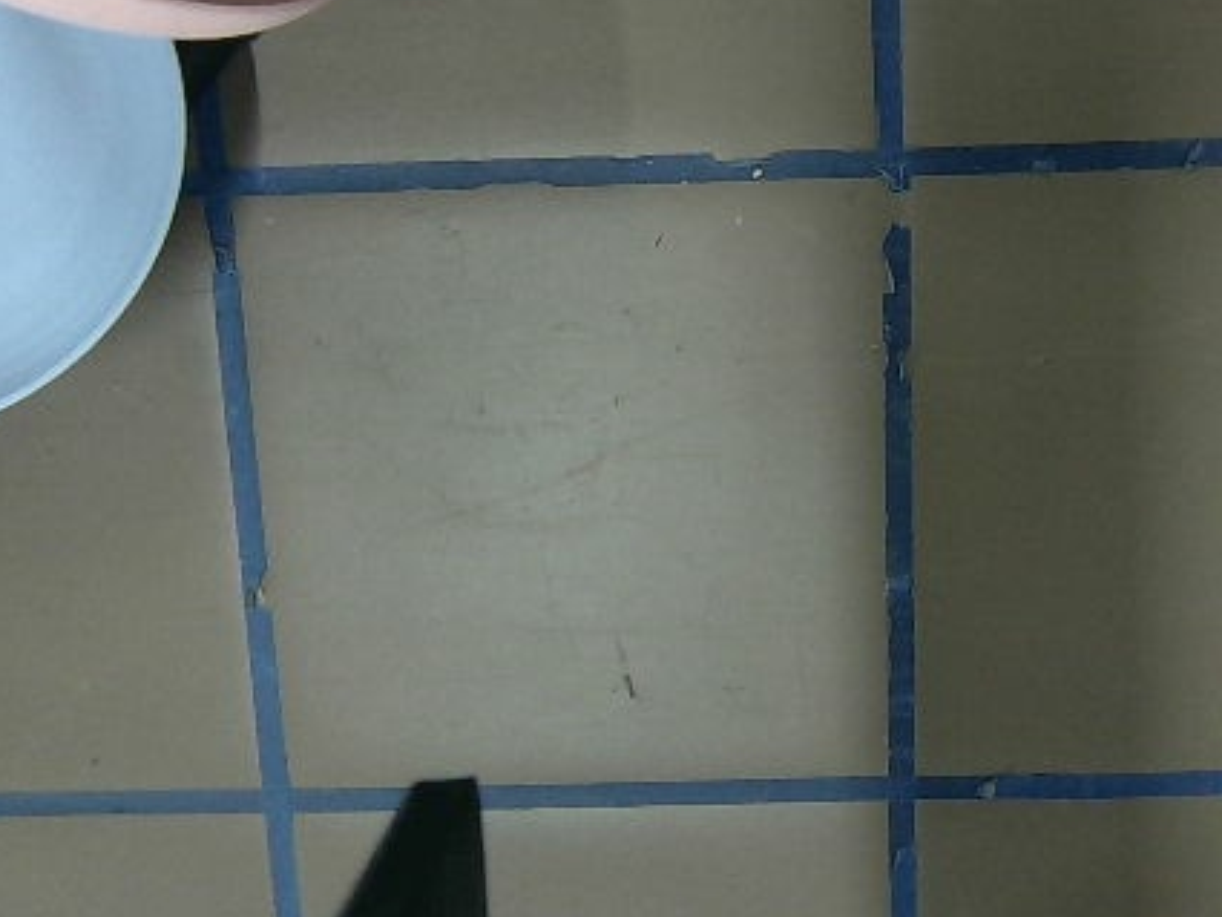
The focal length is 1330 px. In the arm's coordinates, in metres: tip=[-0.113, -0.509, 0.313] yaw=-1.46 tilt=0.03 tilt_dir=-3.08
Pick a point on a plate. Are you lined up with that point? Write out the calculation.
Plate: pixel (15, 142)
Where the gripper would land: (817, 357)
Offset right in the image ≈ -0.269 m
Offset up in the image ≈ 0.082 m
Image right, in the arm's axes = (cos(yaw), sin(yaw)) = (cos(-1.46), sin(-1.46)) = (0.111, -0.994)
Image up, in the arm's axes = (-sin(yaw), cos(yaw)) = (0.994, 0.111)
Move = offset right × image right + offset up × image up = -0.269 × (0.111, -0.994) + 0.082 × (0.994, 0.111) = (0.052, 0.276) m
Target = tip + move = (-0.113, -0.509) + (0.052, 0.276) = (-0.061, -0.233) m
Distance to move = √(0.052² + 0.276²) = 0.281 m
Lined up (within 0.02 m)? 0.281 ≥ 0.02, so no
